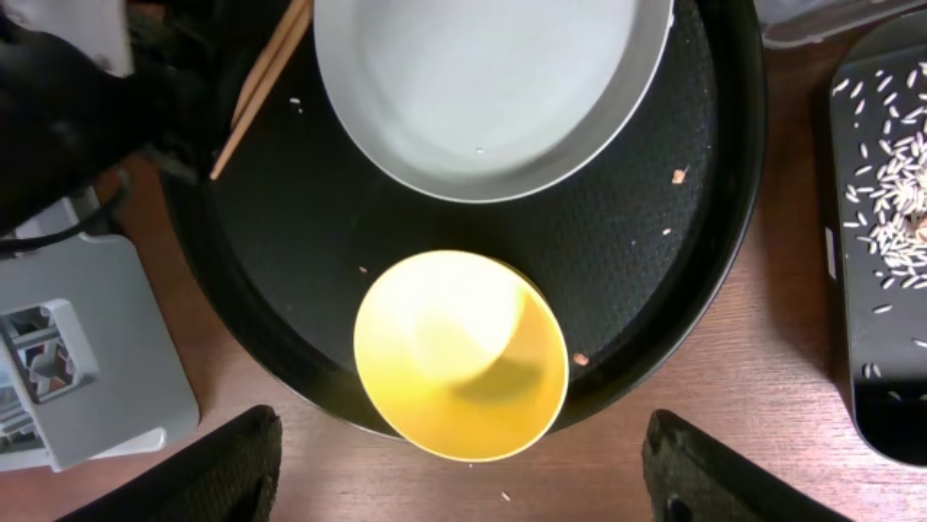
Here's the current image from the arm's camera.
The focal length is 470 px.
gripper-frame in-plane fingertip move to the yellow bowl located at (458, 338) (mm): left: 2, down: 96
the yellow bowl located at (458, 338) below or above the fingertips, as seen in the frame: above
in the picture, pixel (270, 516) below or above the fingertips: below
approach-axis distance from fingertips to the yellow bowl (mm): 176
